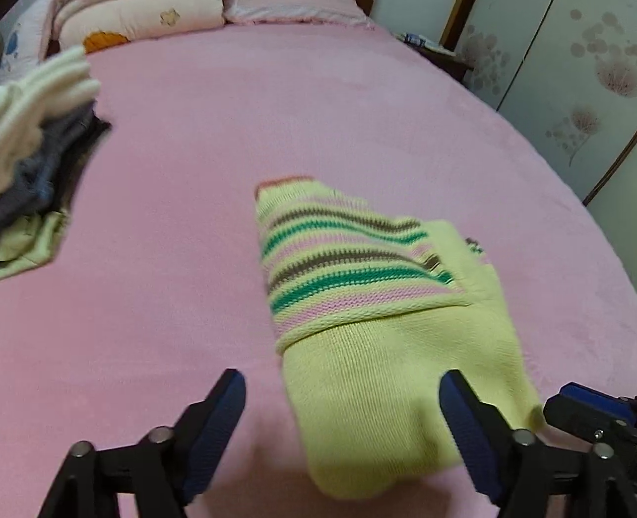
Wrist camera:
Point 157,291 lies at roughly 19.3 centimeters from the camera.
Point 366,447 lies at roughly 12.0 centimeters from the camera.
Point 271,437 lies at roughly 14.6 centimeters from the camera.
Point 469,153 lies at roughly 41.1 centimeters from the camera.
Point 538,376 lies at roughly 18.8 centimeters from the camera.
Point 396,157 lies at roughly 35.5 centimeters from the camera.
